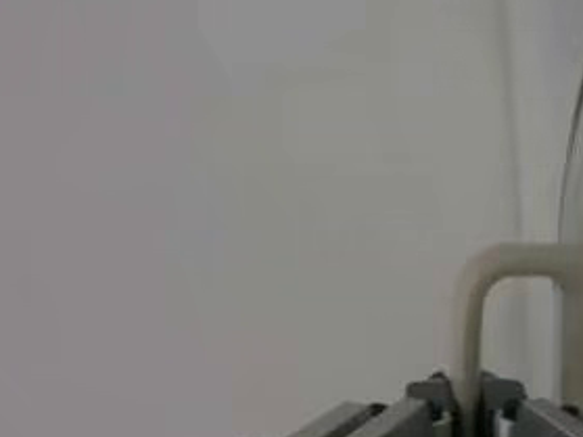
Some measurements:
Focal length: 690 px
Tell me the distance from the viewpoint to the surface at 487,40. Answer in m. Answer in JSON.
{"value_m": 0.53}
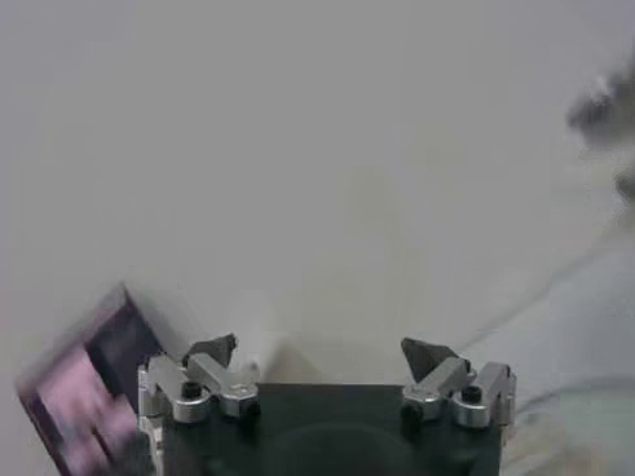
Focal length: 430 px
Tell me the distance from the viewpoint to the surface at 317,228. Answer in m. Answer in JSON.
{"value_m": 0.71}
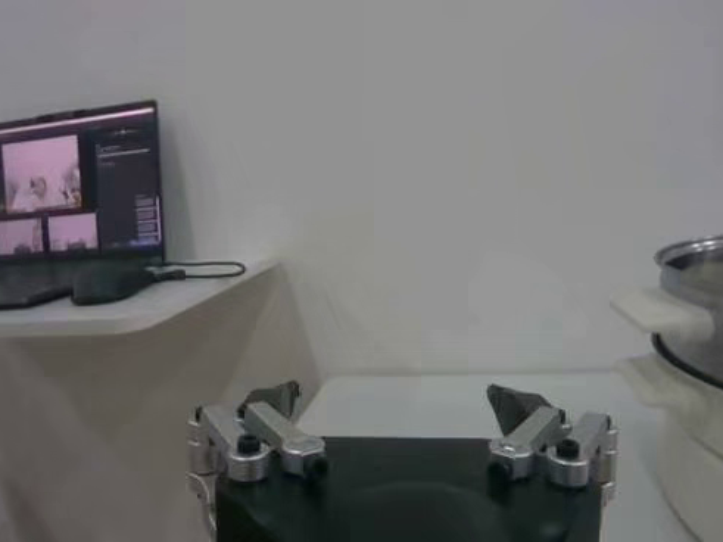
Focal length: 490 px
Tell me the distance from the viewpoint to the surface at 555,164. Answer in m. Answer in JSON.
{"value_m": 0.66}
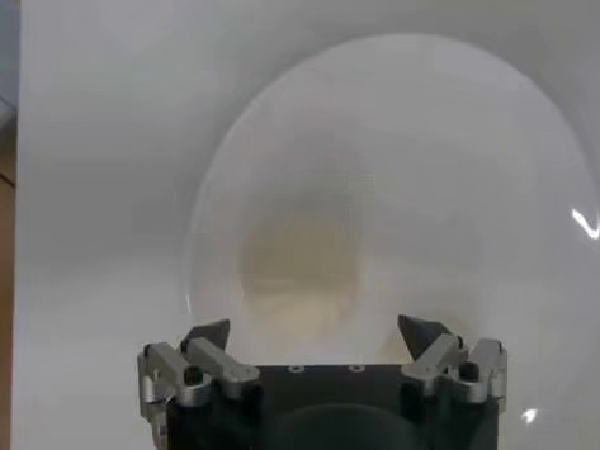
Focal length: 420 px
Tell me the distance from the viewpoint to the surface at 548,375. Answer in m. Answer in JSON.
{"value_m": 0.32}
